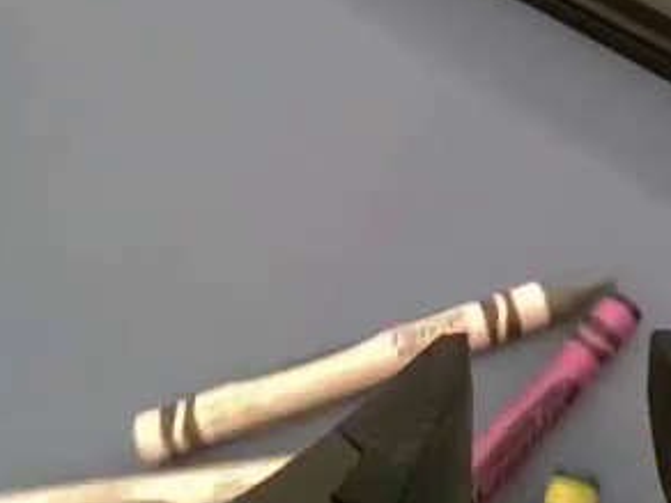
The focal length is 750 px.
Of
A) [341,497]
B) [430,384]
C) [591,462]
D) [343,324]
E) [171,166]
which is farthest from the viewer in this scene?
[171,166]

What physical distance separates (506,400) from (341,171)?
0.200 feet

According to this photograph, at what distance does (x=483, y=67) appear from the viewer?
170 millimetres

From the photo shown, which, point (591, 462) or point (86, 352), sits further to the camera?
point (86, 352)

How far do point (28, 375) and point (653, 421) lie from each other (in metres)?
0.118

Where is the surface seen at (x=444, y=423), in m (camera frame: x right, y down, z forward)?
(0.011, 0.018, 0.075)

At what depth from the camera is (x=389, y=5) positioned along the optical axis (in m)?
0.182

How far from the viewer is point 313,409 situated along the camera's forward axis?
145mm

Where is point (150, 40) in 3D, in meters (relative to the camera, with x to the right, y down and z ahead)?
(-0.043, -0.050, 0.190)

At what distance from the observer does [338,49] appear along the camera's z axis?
0.179 m

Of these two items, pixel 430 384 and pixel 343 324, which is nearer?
pixel 430 384

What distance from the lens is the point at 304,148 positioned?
169 millimetres

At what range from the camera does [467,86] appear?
0.168 metres

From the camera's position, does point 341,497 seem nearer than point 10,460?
Yes

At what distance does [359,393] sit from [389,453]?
7.6 cm

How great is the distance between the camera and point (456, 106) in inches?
6.56

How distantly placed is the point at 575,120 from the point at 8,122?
12.8cm

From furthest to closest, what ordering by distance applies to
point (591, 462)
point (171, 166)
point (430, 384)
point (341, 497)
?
1. point (171, 166)
2. point (591, 462)
3. point (430, 384)
4. point (341, 497)

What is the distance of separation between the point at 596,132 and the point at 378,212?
2.00 inches

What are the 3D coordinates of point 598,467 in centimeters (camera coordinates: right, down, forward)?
(4.7, 3.9, 12.8)

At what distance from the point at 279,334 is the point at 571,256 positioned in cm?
6.0

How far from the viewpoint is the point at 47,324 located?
0.531 ft

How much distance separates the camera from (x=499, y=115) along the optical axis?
0.163 meters
